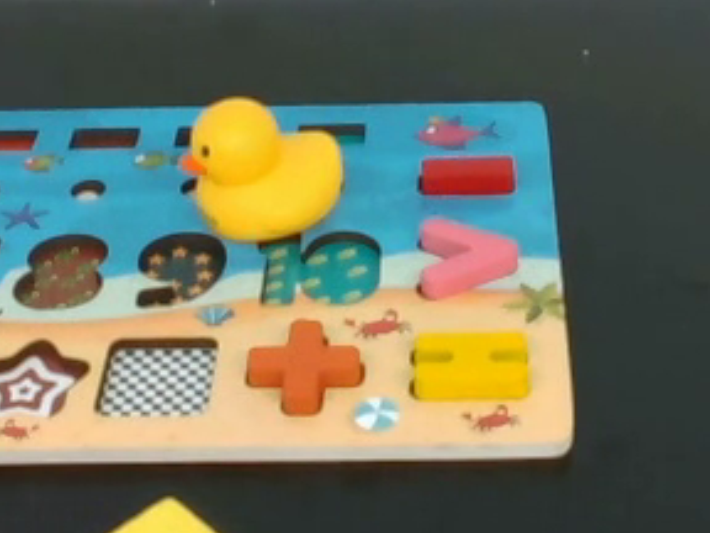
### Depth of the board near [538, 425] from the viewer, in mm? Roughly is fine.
I'd say 387 mm.

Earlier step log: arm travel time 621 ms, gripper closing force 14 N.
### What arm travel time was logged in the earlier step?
621 ms

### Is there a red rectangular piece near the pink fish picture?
Yes, just below it.

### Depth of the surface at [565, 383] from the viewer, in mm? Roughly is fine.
The surface at [565, 383] sits about 400 mm away.

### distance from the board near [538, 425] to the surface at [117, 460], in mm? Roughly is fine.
About 110 mm apart.

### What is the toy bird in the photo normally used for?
Playing with at bath time

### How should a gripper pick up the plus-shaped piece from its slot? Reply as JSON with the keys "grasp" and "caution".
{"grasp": "close the jaws on opposite sides of one raised arm and lift straight up", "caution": "avoid tilting it so it doesn't jam in the slot"}

